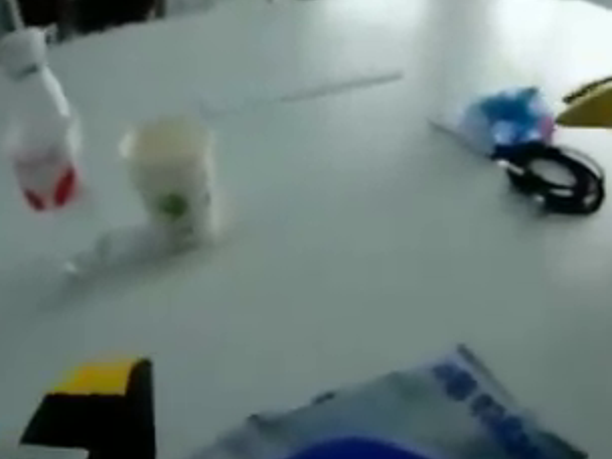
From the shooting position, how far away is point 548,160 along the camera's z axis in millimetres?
396

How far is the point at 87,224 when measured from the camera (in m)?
0.338

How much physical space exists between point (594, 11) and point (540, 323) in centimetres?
181.9

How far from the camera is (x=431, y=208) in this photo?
13.57 inches

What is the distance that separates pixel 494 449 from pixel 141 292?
238 millimetres

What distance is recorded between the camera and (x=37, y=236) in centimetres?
32.6

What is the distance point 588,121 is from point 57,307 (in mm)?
369

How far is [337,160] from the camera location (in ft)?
1.325

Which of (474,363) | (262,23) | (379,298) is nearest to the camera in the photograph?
(474,363)

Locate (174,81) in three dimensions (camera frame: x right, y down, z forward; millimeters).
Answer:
(-200, -207, 579)

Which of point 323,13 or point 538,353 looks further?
point 323,13

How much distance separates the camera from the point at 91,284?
0.943ft

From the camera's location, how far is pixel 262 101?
0.514 meters

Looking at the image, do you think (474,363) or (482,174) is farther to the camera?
(482,174)

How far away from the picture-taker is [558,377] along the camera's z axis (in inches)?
8.40

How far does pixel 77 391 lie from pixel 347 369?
6.78 inches

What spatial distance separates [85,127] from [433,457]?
0.507 meters

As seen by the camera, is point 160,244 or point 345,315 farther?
point 160,244

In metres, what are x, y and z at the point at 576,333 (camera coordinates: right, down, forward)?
(0.173, 0.074, 0.236)

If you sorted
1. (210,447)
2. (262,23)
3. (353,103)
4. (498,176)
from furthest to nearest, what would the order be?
1. (262,23)
2. (353,103)
3. (498,176)
4. (210,447)

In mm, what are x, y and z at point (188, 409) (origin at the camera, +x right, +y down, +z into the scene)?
(-69, 100, 218)

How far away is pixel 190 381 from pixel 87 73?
614 mm

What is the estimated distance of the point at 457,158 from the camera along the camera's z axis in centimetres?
40.6
